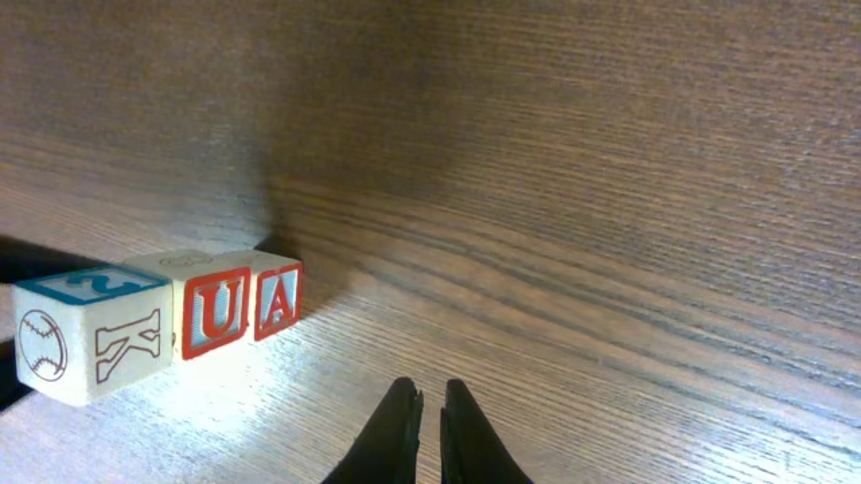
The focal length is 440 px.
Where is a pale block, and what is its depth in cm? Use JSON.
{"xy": [94, 313], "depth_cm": 11.9}
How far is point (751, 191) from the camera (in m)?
0.135
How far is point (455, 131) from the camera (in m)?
0.166
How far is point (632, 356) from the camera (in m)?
0.153
